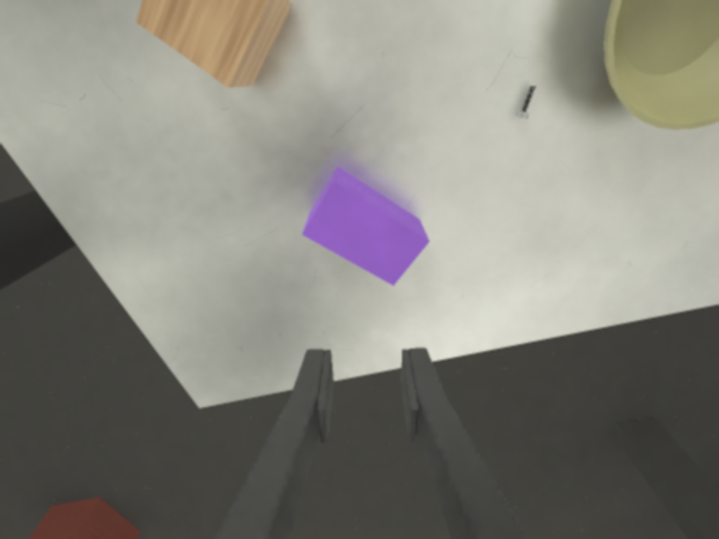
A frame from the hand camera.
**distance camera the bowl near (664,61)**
202 mm or so.

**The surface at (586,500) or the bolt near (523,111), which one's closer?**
The bolt near (523,111), it seems.

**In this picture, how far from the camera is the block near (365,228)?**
About 215 mm.

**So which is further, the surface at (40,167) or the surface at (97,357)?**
The surface at (97,357) is the more distant one.

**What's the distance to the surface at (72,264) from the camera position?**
Roughly 1184 mm from the viewpoint.

